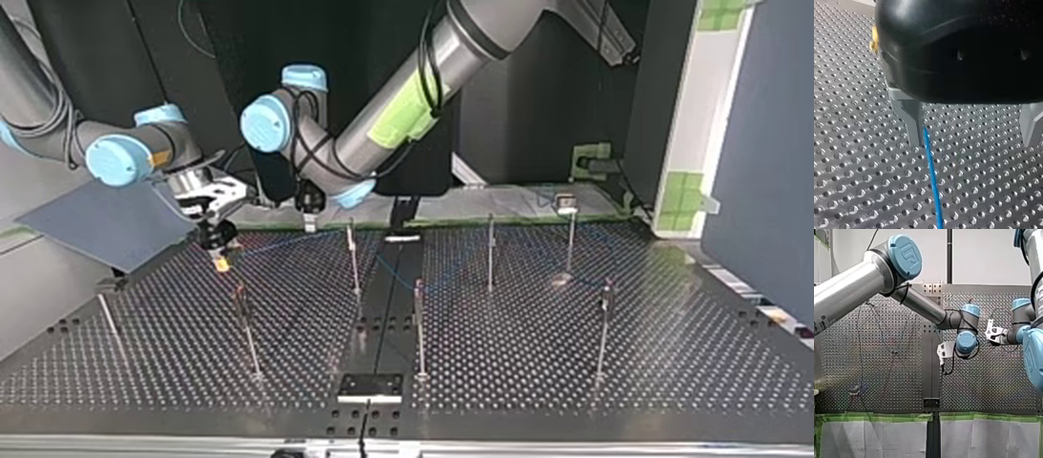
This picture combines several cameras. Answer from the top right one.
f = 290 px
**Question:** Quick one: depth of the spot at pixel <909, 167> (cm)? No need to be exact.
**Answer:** 34

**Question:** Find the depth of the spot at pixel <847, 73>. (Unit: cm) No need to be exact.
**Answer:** 46

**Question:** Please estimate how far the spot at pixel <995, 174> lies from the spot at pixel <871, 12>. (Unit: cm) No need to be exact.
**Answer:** 48

